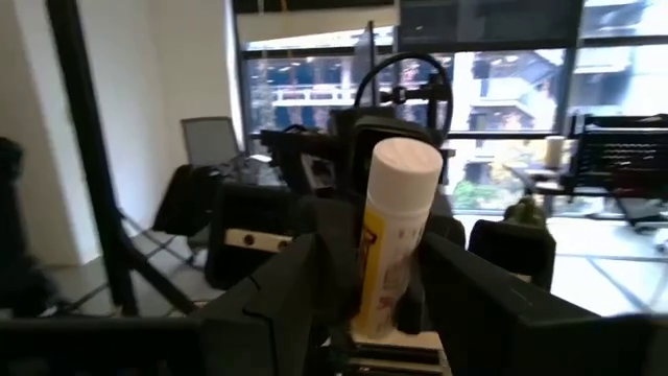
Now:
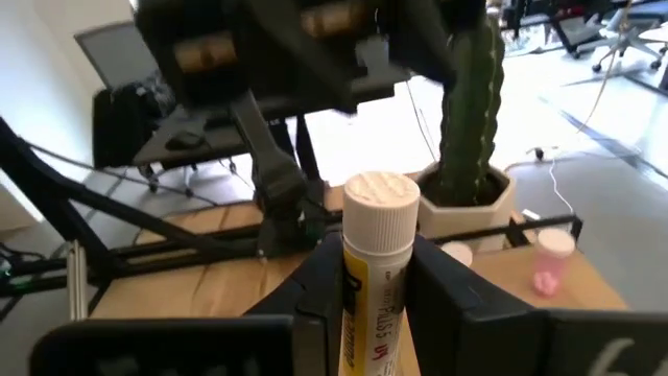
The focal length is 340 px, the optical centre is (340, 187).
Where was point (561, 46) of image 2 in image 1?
[619, 217]
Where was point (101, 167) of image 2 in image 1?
[152, 231]
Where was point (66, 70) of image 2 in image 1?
[162, 142]
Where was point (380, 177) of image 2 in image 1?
moved
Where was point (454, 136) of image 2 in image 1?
hidden
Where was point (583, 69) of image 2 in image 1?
[645, 246]
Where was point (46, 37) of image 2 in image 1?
[159, 115]
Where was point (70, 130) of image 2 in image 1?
[140, 191]
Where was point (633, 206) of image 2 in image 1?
out of view
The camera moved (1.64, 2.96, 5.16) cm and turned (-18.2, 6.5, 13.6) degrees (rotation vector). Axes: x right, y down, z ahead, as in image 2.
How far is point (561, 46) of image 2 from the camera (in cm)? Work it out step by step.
Same point in image 1: (619, 217)
Lens distortion: small
Without the rotation = (619, 217) rotated by (18.2, -6.5, -13.6) degrees = (559, 49)
Shift in y = 49 - 46 = 3 px, too small to triangulate
Depth ≈ 333.1 cm
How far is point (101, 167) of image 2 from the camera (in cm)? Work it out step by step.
Same point in image 1: (152, 231)
Lens distortion: small
Without the rotation = (152, 231) rotated by (18.2, -6.5, -13.6) degrees = (105, 173)
Shift in y = 173 - 167 = 6 px, too small to triangulate
Depth ≈ 201.7 cm
